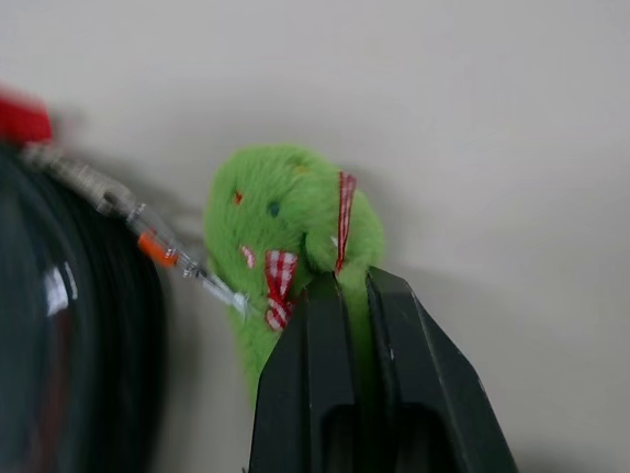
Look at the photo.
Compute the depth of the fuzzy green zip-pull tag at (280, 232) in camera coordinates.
99 millimeters
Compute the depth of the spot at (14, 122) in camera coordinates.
134 millimeters
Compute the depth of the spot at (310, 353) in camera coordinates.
67 millimeters
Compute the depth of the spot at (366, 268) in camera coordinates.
96 millimeters
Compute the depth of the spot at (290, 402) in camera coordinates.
63 millimeters
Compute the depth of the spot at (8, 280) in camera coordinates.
113 millimeters
